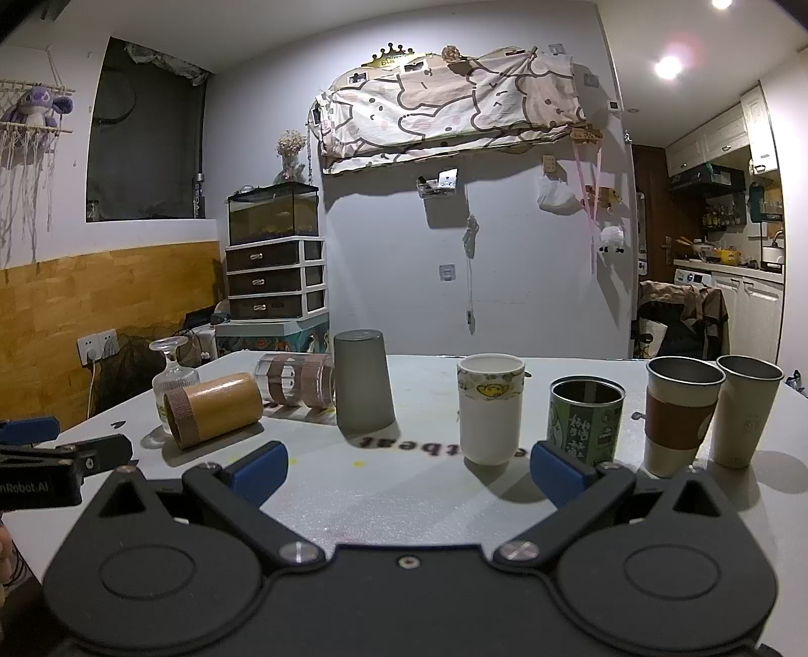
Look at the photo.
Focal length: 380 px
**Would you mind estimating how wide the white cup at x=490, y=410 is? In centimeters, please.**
The white cup at x=490, y=410: about 5.9 cm.

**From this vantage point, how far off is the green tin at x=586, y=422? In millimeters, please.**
It's about 289 mm away.

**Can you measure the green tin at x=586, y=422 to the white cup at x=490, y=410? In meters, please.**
I'd say 0.086 m.

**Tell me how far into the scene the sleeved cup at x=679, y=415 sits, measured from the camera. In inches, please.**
About 10.3 in.

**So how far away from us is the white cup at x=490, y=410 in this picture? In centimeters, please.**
Estimated at 32.6 cm.

